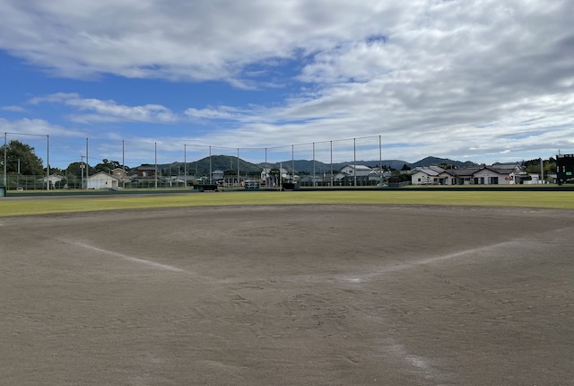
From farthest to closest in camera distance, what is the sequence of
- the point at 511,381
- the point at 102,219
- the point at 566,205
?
the point at 566,205 → the point at 102,219 → the point at 511,381

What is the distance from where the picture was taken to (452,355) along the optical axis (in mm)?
3902

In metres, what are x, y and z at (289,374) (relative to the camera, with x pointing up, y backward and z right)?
(-1.61, -3.55, 0.02)

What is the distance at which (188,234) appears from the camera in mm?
14086

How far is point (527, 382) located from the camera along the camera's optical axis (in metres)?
3.31

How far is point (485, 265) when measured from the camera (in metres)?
8.48

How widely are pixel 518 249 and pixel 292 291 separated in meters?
7.11

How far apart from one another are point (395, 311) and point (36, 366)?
412 cm

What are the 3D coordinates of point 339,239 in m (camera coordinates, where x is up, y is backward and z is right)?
(-1.45, -12.61, 1.65)

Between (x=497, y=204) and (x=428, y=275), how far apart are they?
22.3m

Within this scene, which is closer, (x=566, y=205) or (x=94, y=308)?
(x=94, y=308)

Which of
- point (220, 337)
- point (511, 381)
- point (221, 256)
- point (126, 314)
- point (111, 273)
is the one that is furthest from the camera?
point (221, 256)

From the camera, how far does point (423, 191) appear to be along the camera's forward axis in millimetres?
53188

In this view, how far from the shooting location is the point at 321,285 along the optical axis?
6.89 meters

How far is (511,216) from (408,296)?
15.8 metres

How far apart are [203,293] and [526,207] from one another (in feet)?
76.2

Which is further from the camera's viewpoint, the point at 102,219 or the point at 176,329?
the point at 102,219

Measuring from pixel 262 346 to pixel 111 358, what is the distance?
1.47 meters

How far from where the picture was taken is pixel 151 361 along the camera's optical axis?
150 inches

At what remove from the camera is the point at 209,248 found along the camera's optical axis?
1123 centimetres

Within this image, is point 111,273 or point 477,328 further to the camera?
point 111,273

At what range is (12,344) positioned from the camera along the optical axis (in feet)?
13.9

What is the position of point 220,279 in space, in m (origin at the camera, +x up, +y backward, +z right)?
(-1.60, -7.45, -1.24)
